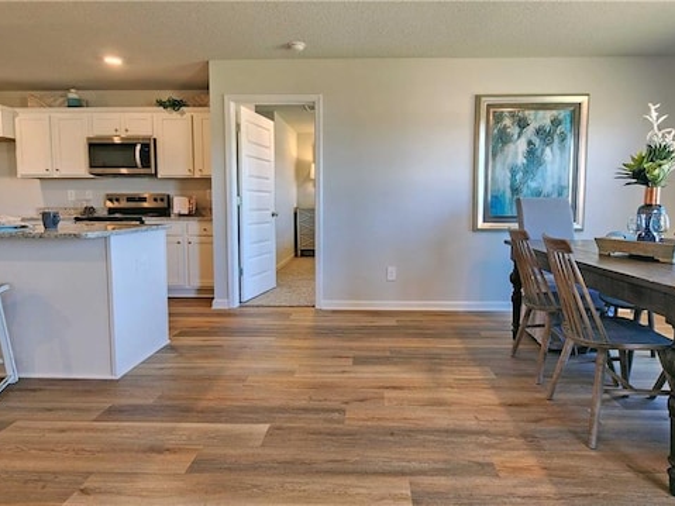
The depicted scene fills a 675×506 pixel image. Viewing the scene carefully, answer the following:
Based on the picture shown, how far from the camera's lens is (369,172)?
4259 millimetres

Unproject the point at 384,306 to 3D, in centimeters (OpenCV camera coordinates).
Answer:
(45, 51, 436)

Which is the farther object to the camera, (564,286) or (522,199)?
(522,199)

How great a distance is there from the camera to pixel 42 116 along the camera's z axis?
5.09 metres

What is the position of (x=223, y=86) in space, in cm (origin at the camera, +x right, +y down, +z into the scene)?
(-104, -153, 431)

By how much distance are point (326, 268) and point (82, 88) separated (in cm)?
344

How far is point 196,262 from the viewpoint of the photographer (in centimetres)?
497

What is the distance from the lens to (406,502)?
1531 millimetres

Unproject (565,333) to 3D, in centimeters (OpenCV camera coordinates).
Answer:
(104, 37, 203)

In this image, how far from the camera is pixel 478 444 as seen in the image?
1.88m

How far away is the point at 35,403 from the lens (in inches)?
93.7

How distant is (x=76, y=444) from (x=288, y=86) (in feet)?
10.9

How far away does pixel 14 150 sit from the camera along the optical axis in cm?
547

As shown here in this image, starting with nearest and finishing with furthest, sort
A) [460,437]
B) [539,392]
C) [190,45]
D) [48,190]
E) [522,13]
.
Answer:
[460,437], [539,392], [522,13], [190,45], [48,190]

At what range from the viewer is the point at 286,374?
2734 millimetres

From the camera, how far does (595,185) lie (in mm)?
4089

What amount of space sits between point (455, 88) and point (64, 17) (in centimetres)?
308

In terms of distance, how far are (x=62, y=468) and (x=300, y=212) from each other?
7024mm

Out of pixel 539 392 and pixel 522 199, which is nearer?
pixel 539 392

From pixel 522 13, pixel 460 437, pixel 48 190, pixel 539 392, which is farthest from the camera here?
pixel 48 190

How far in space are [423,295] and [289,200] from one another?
14.5 ft

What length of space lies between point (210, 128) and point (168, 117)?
67cm
